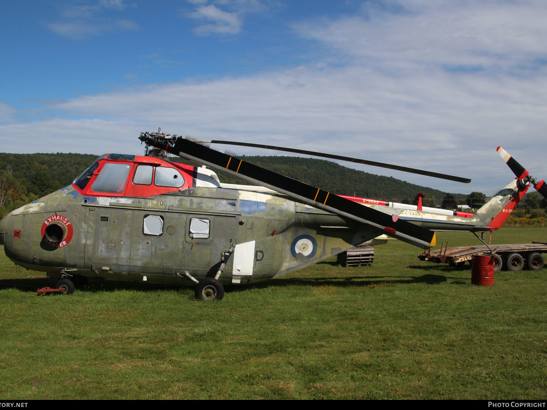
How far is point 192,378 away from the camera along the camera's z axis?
5.67 meters

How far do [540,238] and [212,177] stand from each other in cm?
2971

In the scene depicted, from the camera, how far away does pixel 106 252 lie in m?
10.5

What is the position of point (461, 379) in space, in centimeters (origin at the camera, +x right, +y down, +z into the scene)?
(264, 246, 561)

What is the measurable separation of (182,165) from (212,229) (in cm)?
206

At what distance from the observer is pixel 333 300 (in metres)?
10.4

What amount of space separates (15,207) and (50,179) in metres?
25.2

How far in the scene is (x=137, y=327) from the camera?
8077 mm

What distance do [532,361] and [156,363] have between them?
5.87 meters

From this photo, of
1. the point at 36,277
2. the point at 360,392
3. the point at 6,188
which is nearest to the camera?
the point at 360,392

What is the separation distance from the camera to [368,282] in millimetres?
13135

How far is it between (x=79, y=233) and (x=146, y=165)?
8.14 ft

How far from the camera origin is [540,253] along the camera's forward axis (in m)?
16.2

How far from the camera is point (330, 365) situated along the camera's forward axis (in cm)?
611

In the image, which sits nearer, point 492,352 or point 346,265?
point 492,352

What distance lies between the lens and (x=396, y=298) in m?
10.7

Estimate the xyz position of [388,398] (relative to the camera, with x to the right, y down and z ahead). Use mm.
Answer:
(1462, 2453, 5059)

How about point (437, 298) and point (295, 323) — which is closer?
point (295, 323)

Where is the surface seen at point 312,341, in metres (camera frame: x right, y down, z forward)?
(0.71, 2.49, 7.30)

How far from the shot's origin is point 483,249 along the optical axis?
16.2 meters

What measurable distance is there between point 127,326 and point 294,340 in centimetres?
345

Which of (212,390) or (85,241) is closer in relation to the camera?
(212,390)

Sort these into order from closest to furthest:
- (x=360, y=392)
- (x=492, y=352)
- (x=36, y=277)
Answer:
(x=360, y=392) < (x=492, y=352) < (x=36, y=277)
